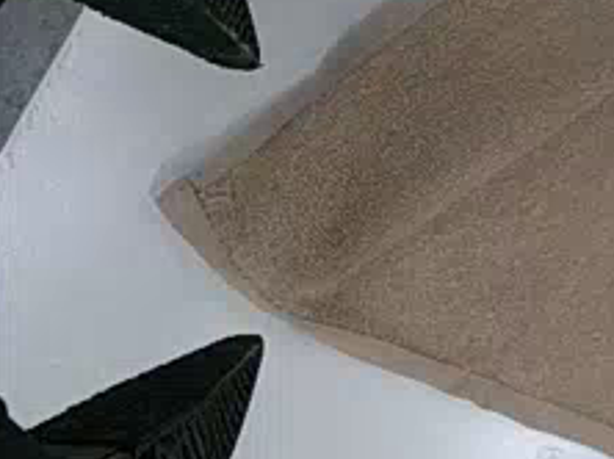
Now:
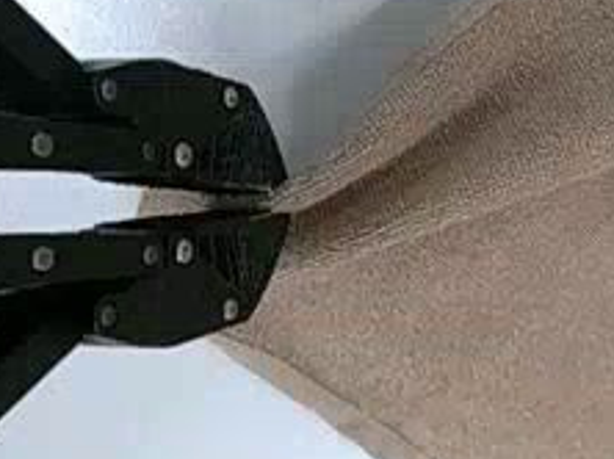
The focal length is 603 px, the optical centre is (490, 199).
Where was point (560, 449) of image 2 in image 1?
out of view
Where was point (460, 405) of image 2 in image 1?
[536, 339]
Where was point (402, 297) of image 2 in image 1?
[467, 262]
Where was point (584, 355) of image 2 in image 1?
out of view
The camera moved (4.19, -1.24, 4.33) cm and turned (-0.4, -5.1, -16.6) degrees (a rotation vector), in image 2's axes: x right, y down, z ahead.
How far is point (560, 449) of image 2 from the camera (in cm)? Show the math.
In image 1: out of view, so can't triangulate
Estimated depth ≈ 27.3 cm
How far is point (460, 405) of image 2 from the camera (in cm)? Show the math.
In image 1: (536, 339)
Lens distortion: small
Corrected for the turn = (536, 339) rotated by (0.4, 5.1, 16.6) degrees = (548, 351)
Disparity in x = 548 − 460 = 88 px
Pixels from centre = 548 − 490 = 58 px
Depth = (focal length × move right − pixels from centre × move ahead) / disparity = (603 × 4.19 − 58 × 4.33) / 88 = (2526.57 − 251.14) / 88 = 2275.43 / 88 = 25.9 cm
